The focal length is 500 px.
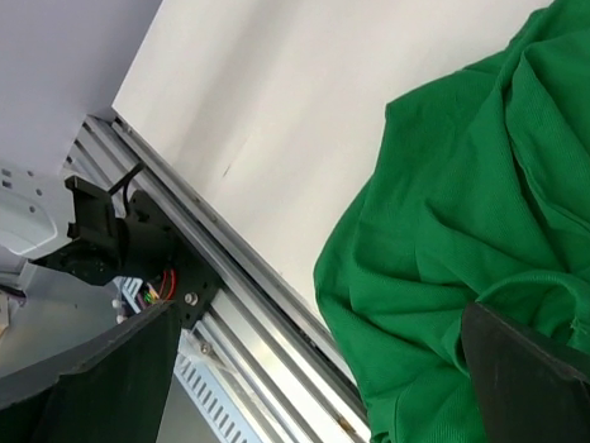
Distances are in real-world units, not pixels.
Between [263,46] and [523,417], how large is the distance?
511 mm

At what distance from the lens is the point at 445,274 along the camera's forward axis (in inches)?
13.38

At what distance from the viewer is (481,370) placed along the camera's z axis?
0.127 m

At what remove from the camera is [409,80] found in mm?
422

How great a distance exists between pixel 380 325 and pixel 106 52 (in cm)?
59.4

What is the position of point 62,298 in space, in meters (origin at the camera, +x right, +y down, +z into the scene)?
(-0.331, 0.110, 0.720)

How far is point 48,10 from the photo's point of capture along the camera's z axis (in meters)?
0.671

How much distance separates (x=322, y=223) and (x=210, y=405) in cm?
21.7

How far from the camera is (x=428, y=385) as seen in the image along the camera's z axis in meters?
0.322

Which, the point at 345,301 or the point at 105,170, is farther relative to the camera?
the point at 105,170

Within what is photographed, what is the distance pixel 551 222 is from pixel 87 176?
2.081 feet

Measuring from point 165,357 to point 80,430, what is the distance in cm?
4.7

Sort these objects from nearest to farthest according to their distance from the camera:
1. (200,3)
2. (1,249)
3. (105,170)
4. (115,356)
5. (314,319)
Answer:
(115,356), (314,319), (200,3), (105,170), (1,249)

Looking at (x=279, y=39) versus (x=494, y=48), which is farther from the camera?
(x=279, y=39)

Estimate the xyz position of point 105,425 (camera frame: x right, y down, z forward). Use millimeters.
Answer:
(-38, 41, 99)

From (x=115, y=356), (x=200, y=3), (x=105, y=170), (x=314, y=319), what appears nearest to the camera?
(x=115, y=356)

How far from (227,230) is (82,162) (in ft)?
1.088

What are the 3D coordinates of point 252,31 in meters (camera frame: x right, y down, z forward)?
(-0.046, -0.211, 0.566)

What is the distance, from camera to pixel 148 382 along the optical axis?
123mm

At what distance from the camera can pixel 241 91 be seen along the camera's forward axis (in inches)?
21.96

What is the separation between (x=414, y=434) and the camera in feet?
1.015

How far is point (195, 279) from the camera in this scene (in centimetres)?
53.0
